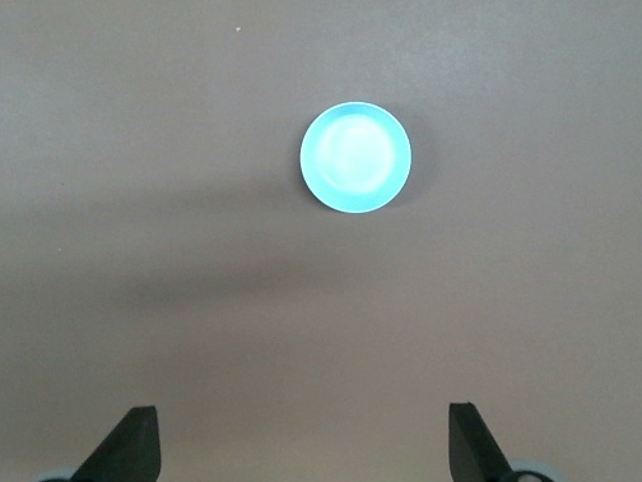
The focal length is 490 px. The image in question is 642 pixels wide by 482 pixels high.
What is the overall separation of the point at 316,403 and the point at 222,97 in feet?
1.31

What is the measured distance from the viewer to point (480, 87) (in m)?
0.54

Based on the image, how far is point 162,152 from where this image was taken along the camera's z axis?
0.58 m

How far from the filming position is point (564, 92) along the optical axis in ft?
1.77

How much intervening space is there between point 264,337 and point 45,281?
28.3 cm

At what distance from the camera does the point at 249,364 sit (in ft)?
2.09

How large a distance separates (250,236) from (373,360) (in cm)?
22.1

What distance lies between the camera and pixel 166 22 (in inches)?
21.35

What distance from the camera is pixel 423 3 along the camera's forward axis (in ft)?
1.72

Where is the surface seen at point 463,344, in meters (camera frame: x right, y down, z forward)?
(0.180, 0.131, 0.620)

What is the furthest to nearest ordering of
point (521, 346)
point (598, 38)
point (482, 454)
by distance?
point (521, 346), point (598, 38), point (482, 454)

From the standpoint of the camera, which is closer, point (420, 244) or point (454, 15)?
point (454, 15)

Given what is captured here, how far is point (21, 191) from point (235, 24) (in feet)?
1.07

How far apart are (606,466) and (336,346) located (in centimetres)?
40.5

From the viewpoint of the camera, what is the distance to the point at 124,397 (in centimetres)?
65.7

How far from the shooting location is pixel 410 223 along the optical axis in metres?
0.59

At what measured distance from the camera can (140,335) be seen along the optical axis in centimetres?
63.6

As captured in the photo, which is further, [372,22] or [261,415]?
[261,415]

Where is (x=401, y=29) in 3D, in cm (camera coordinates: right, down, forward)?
(8.9, -23.2, 53.4)

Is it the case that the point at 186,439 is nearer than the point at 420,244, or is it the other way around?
the point at 420,244

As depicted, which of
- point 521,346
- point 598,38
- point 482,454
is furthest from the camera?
point 521,346

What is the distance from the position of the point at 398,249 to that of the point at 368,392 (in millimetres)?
193

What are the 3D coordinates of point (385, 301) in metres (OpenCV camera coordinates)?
(0.080, 0.075, 0.612)
